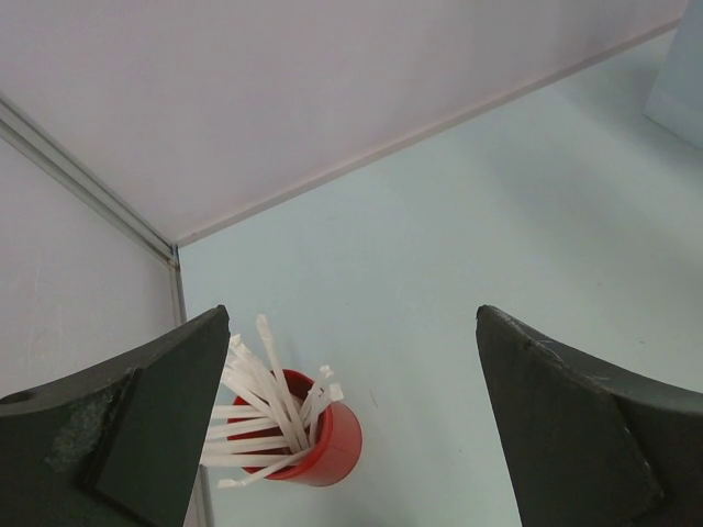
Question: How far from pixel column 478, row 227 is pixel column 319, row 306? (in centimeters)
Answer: 26.6 cm

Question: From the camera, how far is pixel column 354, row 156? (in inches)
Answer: 30.1 in

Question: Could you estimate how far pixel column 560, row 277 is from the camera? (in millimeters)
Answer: 576 mm

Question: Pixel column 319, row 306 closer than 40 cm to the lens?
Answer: no

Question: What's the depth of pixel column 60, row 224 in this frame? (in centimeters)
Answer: 55.7 cm

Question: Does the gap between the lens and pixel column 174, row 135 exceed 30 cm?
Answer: yes

